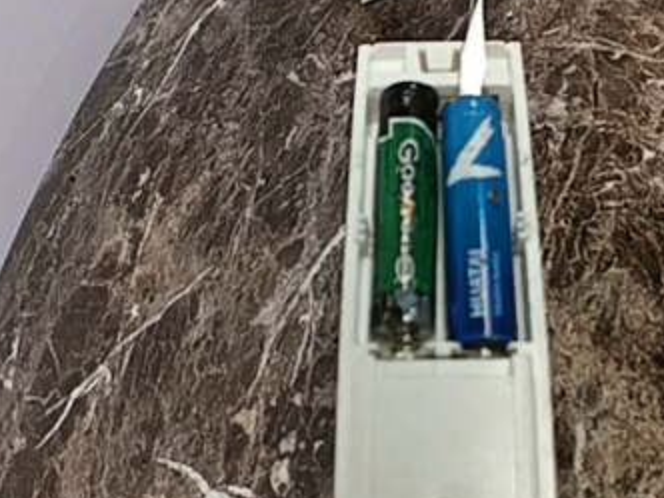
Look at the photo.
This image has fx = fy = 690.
Input: distance from camera to the point at [611, 63]?
[a] 3.1 inches
[b] 5.9 inches
[c] 11.3 inches
Output: c
Input: Need depth of the point at [625, 111] from the camera.
[a] 5.7 inches
[b] 10.7 inches
Output: b
Input: At what distance from the camera does the point at [205, 341] appear?
[a] 13.8 inches
[b] 6.3 inches
Output: a
Input: The point at [191, 479] or the point at [225, 149]: which one is nearer the camera?
[a] the point at [191, 479]
[b] the point at [225, 149]
Output: a
Input: The point at [165, 301] is how far from the camera?
[a] 15.2 inches
[b] 7.6 inches
Output: a
